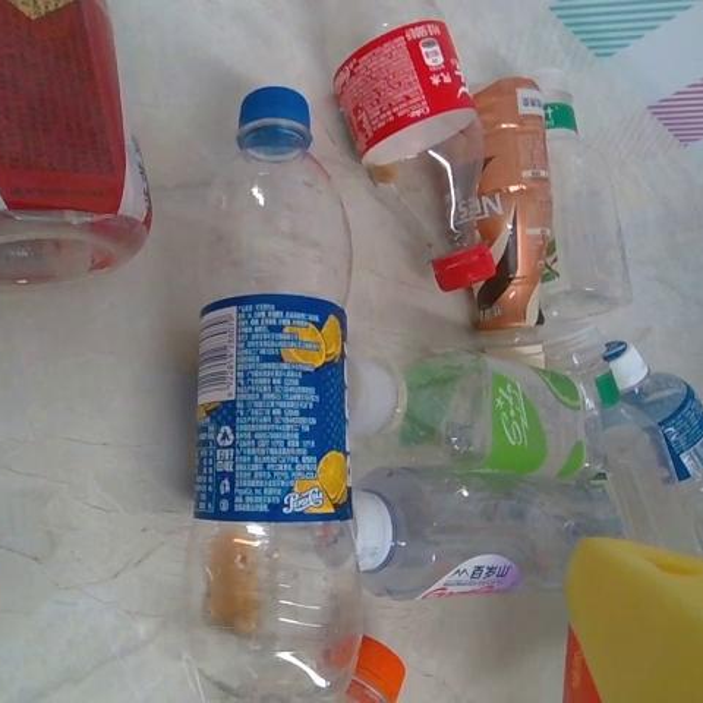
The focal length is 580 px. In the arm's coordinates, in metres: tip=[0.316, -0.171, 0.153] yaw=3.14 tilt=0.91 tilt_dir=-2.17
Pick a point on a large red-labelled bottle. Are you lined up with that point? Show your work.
Large red-labelled bottle: pixel (18, 117)
Going straight down, the gripper lands at: (51, 538)
Error right in the image: about -0.036 m
Error up in the image: about 0.111 m
Image right, in the arm's axes = (cos(yaw), sin(yaw)) = (cos(3.14), sin(3.14)) = (-1.000, 0.002)
Image up, in the arm's axes = (-sin(yaw), cos(yaw)) = (-0.002, -1.000)
Move = error right * image right + error up * image up = -0.036 * (-1.000, 0.002) + 0.111 * (-0.002, -1.000) = (0.036, -0.111) m
Goal = tip + move = (0.316, -0.171) + (0.036, -0.111) = (0.352, -0.282) m
Distance to move = sqrt(0.036^2 + (-0.111)^2) = 0.117 m
Lined up (within 0.02 m)? 0.117 >= 0.02, so no
